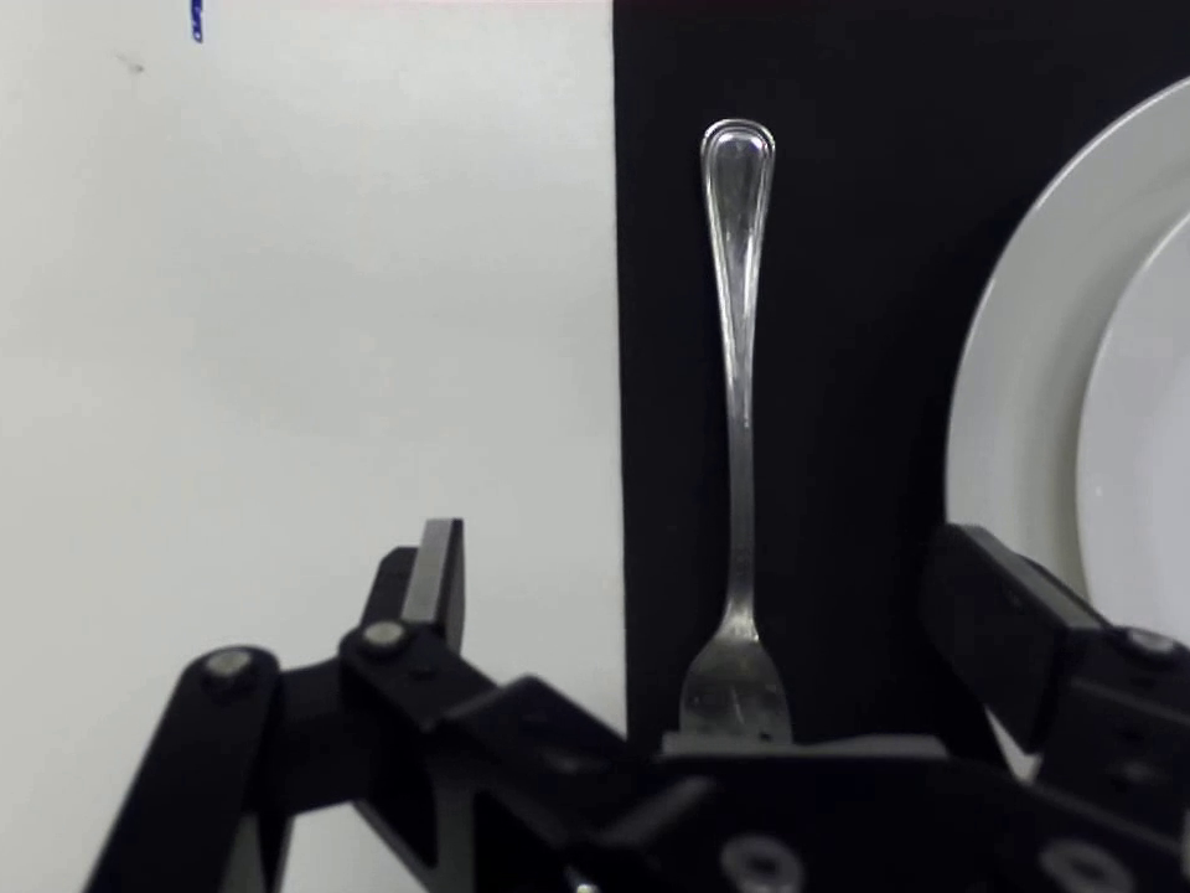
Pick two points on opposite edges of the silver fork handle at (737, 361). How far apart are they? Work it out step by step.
Real span ≈ 12.0 cm
Edges: (737, 120), (737, 613)
Span in the image = 613 - 120 = 493 px
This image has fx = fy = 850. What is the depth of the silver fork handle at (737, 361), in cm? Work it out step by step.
Distance from the camera = focal length * real span / span in the image = 850 * 12.0 / 493 = 20.7 cm
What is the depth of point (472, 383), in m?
0.200
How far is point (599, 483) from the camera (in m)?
0.198
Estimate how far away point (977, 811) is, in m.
0.077
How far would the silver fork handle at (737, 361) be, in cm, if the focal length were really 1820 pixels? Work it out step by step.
Distance from the camera = focal length * real span / span in the image = 1820 * 12.0 / 493 = 44.3 cm
